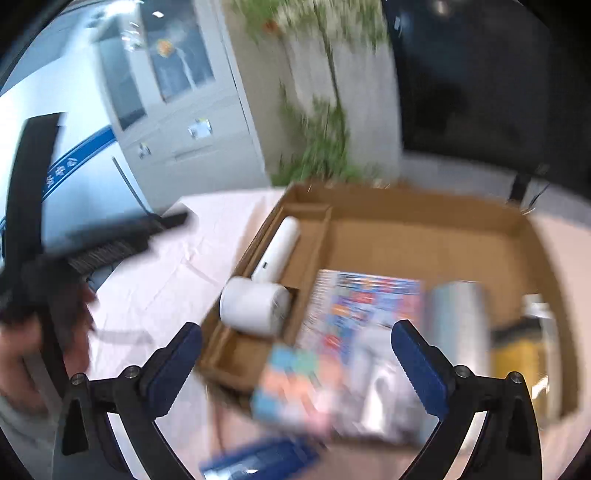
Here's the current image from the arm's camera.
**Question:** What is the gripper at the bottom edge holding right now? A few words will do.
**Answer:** Nothing; its jaws are open.

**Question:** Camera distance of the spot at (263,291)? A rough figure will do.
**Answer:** Looks like 203 millimetres.

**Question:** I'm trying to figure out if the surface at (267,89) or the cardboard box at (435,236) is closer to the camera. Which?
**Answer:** The nearer one is the cardboard box at (435,236).

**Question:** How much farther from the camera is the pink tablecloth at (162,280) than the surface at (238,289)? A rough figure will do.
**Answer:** The pink tablecloth at (162,280) is farther by 171 millimetres.

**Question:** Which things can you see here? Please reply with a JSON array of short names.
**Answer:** ["black gripper jaws with dark blue pads", "open cardboard box", "white cylindrical items", "colourful printed packaging", "blue packet", "pale tablecloth", "green plant", "white cabinet with glass doors", "dark screen", "a person's hand", "black handheld device"]

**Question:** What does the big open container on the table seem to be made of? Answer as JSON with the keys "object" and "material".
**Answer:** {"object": "open box", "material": "cardboard"}

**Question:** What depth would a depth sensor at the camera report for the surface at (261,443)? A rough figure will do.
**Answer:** It's 162 millimetres away.

